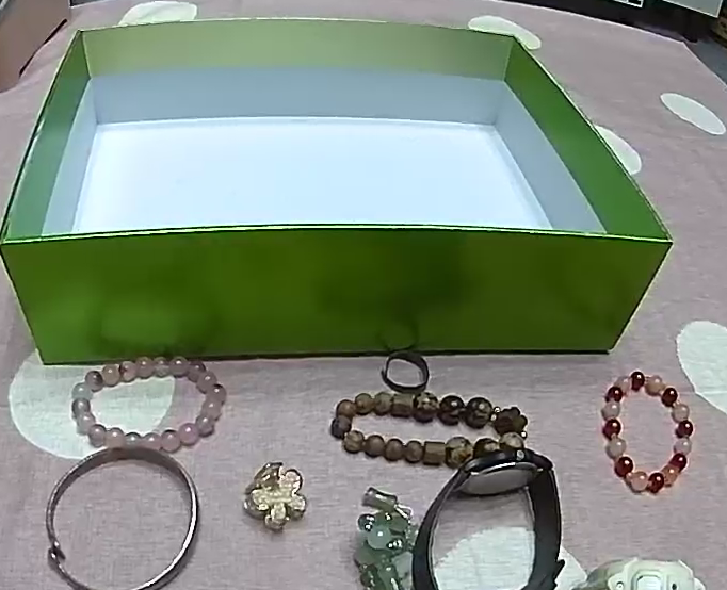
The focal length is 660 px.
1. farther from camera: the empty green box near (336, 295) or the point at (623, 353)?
The point at (623, 353).
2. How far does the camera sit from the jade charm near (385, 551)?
8.3 inches.
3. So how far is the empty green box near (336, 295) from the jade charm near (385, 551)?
4.0 inches.
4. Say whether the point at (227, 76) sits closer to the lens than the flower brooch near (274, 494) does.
No.
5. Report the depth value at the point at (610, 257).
10.5 inches.
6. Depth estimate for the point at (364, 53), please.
15.7 inches.
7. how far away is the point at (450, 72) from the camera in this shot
16.4 inches.
